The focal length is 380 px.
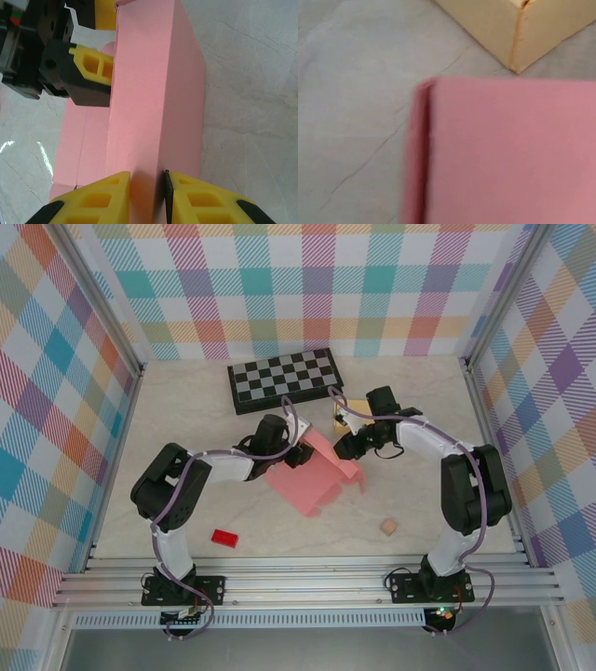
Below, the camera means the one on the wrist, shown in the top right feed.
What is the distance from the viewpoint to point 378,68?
19.4 cm

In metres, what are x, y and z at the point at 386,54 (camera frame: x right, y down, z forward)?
(-0.030, -0.029, 0.199)

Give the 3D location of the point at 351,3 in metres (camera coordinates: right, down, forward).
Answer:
(-0.052, -0.059, 0.219)

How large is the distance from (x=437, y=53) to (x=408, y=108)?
0.04 meters

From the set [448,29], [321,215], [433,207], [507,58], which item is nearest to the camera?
[433,207]

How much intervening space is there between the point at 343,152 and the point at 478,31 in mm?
87

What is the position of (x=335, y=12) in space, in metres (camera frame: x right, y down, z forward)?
(-0.060, -0.053, 0.215)

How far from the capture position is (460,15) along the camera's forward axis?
20.0cm

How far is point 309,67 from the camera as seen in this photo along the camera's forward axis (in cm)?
19.5

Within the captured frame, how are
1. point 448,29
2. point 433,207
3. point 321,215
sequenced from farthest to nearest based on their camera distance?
point 448,29
point 321,215
point 433,207

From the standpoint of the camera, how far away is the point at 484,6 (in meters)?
0.17

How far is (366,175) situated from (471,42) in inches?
3.44

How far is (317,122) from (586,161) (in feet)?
0.48

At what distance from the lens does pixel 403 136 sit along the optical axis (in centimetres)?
17.2

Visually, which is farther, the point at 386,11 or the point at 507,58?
the point at 386,11

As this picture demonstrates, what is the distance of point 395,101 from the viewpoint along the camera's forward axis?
18.3 cm

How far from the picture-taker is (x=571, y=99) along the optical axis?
5.9 cm

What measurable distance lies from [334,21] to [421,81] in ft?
0.20

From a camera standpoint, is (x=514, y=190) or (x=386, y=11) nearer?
(x=514, y=190)

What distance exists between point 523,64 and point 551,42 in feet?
0.07

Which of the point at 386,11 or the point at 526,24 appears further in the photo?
the point at 386,11

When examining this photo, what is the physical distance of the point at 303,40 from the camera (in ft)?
0.67

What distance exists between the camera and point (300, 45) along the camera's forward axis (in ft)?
0.67
